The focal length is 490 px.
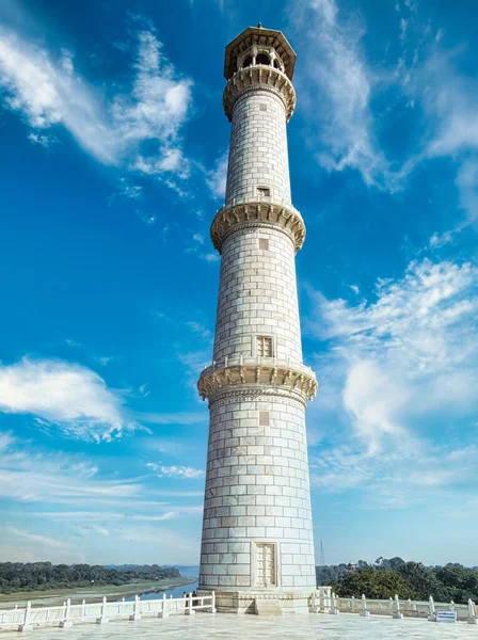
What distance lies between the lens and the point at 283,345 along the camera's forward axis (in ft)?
92.8

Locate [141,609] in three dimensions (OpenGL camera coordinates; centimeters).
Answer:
(-400, -1186, -1991)

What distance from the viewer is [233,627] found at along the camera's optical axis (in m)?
16.8

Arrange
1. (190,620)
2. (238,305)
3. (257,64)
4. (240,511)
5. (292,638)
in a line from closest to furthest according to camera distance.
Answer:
(292,638) → (190,620) → (240,511) → (238,305) → (257,64)

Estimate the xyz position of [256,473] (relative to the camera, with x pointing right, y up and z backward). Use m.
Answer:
(0.89, -7.71, -24.50)

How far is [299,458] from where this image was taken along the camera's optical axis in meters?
26.1

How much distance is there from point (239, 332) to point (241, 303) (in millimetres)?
1870

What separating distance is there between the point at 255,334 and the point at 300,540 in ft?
36.3

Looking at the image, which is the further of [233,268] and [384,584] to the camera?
[384,584]

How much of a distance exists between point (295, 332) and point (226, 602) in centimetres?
1480

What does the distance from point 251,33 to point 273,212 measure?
61.5 ft

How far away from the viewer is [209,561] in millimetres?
23906

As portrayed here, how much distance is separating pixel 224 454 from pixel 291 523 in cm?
473

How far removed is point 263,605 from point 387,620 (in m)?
5.41

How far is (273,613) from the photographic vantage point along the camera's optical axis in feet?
71.1

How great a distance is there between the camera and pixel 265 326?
2830 centimetres

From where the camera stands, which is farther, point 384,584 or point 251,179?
point 384,584

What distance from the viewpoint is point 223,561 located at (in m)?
23.2

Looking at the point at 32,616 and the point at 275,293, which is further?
the point at 275,293

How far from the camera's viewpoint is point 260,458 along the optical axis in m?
24.9

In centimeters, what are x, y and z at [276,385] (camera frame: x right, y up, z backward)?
(209, -362, -2686)

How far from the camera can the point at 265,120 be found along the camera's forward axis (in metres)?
36.0

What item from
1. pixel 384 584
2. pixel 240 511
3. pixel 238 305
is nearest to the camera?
pixel 240 511
